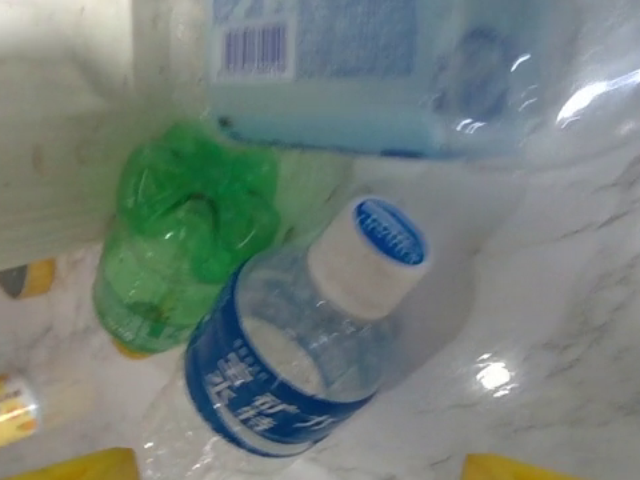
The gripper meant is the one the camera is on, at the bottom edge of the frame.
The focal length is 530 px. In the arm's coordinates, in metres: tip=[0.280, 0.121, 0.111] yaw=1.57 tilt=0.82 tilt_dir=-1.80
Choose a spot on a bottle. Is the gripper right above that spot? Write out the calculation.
Bottle: at (292, 348)
Going straight down, the gripper lands at: (534, 338)
Offset right in the image ≈ -0.046 m
Offset up in the image ≈ -0.001 m
Image right, in the arm's axes = (cos(yaw), sin(yaw)) = (cos(1.57), sin(1.57)) = (0.001, 1.000)
Image up, in the arm's axes = (-sin(yaw), cos(yaw)) = (-1.000, 0.001)
Move = offset right × image right + offset up × image up = -0.046 × (0.001, 1.000) + (-0.001) × (-1.000, 0.001) = (0.001, -0.046) m
New position = tip + move = (0.280, 0.121) + (0.001, -0.046) = (0.281, 0.075) m
Distance to move = √(0.001² + (-0.046)²) = 0.046 m
Lined up (within 0.02 m)? 0.046 ≥ 0.02, so no
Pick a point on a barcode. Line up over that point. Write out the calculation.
Barcode: at (254, 51)
Going straight down, the gripper lands at: (534, 338)
Offset right in the image ≈ -0.055 m
Offset up in the image ≈ 0.080 m
Image right, in the arm's axes = (cos(yaw), sin(yaw)) = (cos(1.57), sin(1.57)) = (0.001, 1.000)
Image up, in the arm's axes = (-sin(yaw), cos(yaw)) = (-1.000, 0.001)
Move = offset right × image right + offset up × image up = -0.055 × (0.001, 1.000) + 0.080 × (-1.000, 0.001) = (-0.080, -0.055) m
New position = tip + move = (0.280, 0.121) + (-0.080, -0.055) = (0.200, 0.066) m
Distance to move = √((-0.080)² + (-0.055)²) = 0.097 m
Lined up to begin with (within 0.02 m)? 0.097 ≥ 0.02, so no
